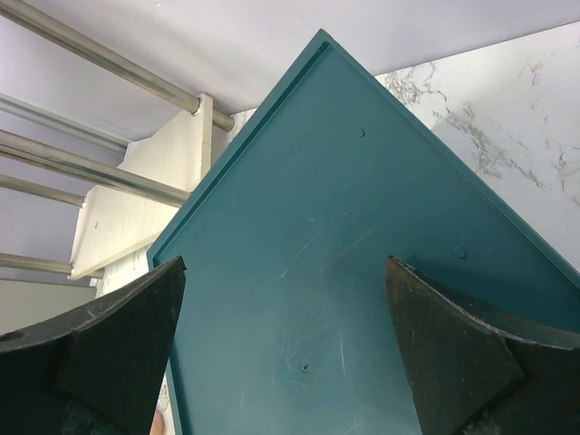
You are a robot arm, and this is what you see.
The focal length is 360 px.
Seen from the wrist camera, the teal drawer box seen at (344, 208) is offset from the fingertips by 3.1 centimetres right.
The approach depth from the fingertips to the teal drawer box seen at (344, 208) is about 4.1 centimetres.
